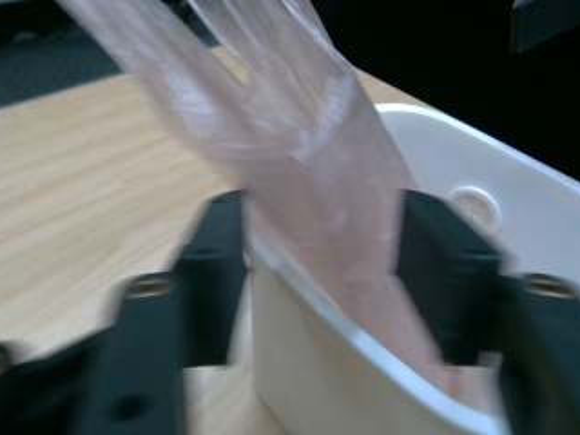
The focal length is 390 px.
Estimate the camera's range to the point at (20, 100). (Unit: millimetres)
1518 millimeters

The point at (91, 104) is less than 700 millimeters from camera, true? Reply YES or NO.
YES

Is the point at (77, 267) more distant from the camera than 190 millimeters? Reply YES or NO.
YES

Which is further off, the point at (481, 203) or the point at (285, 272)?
the point at (481, 203)

